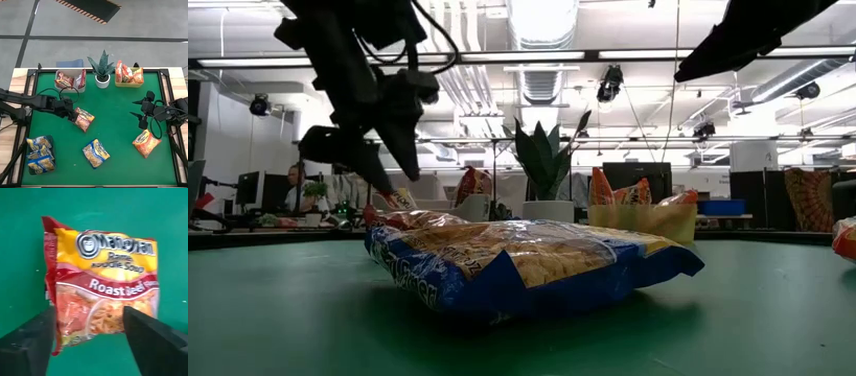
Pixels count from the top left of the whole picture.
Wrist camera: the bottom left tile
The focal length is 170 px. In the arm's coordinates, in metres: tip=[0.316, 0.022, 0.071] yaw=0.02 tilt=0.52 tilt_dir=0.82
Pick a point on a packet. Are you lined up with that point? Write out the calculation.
Packet: pixel (102, 287)
Spot straight below the gripper: (74, 308)
Gap right in the picture ≈ 0.024 m
Gap up in the picture ≈ 0.017 m
Picture right, in the arm's axes = (cos(yaw), sin(yaw)) = (cos(0.02), sin(0.02)) = (1.000, 0.020)
Picture up, in the arm's axes = (-sin(yaw), cos(yaw)) = (-0.020, 1.000)
Move = gap right × picture right + gap up × picture up = 0.024 × (1.000, 0.020) + 0.017 × (-0.020, 1.000) = (0.024, 0.017) m
Target = tip + move = (0.316, 0.022) + (0.024, 0.017) = (0.340, 0.039) m
Length of the move = √(0.024² + 0.017²) = 0.029 m
Lined up (within 0.02 m)? 0.029 ≥ 0.02, so no
